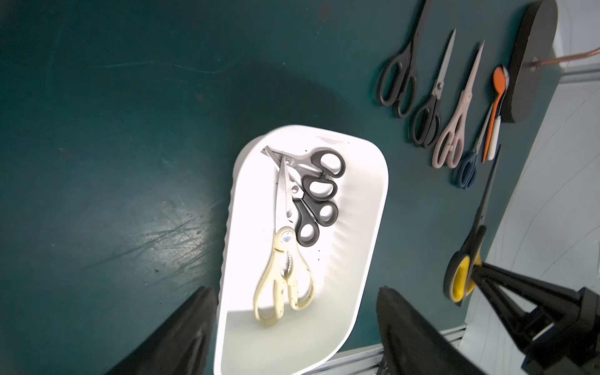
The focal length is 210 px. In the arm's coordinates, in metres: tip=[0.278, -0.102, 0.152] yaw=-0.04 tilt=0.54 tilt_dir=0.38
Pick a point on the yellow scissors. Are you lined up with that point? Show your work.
Yellow scissors: at (286, 262)
Where the gripper would land: (231, 202)
Offset right in the image ≈ 0.057 m
Offset up in the image ≈ -0.080 m
Image right, in the arm's axes = (cos(yaw), sin(yaw)) = (cos(-0.04), sin(-0.04)) = (0.999, -0.040)
Image up, in the arm's axes = (-sin(yaw), cos(yaw)) = (0.040, 0.999)
Move = offset right × image right + offset up × image up = 0.057 × (0.999, -0.040) + (-0.080) × (0.040, 0.999) = (0.054, -0.082) m
Target = tip + move = (0.278, -0.102) + (0.054, -0.082) = (0.332, -0.184) m
Distance to move = √(0.054² + (-0.082)²) = 0.098 m
Lined up (within 0.02 m)? 0.098 ≥ 0.02, so no
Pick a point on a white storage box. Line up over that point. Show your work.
White storage box: at (290, 347)
Where the gripper would land: (231, 202)
Offset right in the image ≈ 0.050 m
Offset up in the image ≈ -0.175 m
Image right, in the arm's axes = (cos(yaw), sin(yaw)) = (cos(-0.04), sin(-0.04)) = (0.999, -0.040)
Image up, in the arm's axes = (-sin(yaw), cos(yaw)) = (0.040, 0.999)
Move = offset right × image right + offset up × image up = 0.050 × (0.999, -0.040) + (-0.175) × (0.040, 0.999) = (0.043, -0.177) m
Target = tip + move = (0.278, -0.102) + (0.043, -0.177) = (0.321, -0.279) m
Distance to move = √(0.043² + (-0.177)²) = 0.182 m
Already lined up (within 0.02 m)? 0.182 ≥ 0.02, so no
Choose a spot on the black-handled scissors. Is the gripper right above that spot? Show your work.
Black-handled scissors: at (426, 116)
Where the gripper would land: (231, 202)
Offset right in the image ≈ 0.295 m
Offset up in the image ≈ 0.082 m
Image right, in the arm's axes = (cos(yaw), sin(yaw)) = (cos(-0.04), sin(-0.04)) = (0.999, -0.040)
Image up, in the arm's axes = (-sin(yaw), cos(yaw)) = (0.040, 0.999)
Move = offset right × image right + offset up × image up = 0.295 × (0.999, -0.040) + 0.082 × (0.040, 0.999) = (0.298, 0.070) m
Target = tip + move = (0.278, -0.102) + (0.298, 0.070) = (0.576, -0.032) m
Distance to move = √(0.298² + 0.070²) = 0.306 m
Lined up (within 0.02 m)? 0.306 ≥ 0.02, so no
